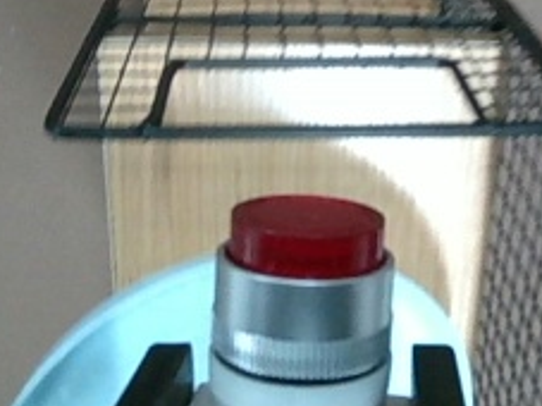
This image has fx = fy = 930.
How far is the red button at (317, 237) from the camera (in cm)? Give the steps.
Physical size ≈ 2.3 cm
Edges: (232, 237), (383, 237)
Size in the image = 383 - 232 = 151 px
Depth = focal length × physical size / size in the image = 930 × 2.3 / 151 = 14.2 cm
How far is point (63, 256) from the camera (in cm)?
54.2
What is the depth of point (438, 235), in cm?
37.8
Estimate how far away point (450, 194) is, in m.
0.372
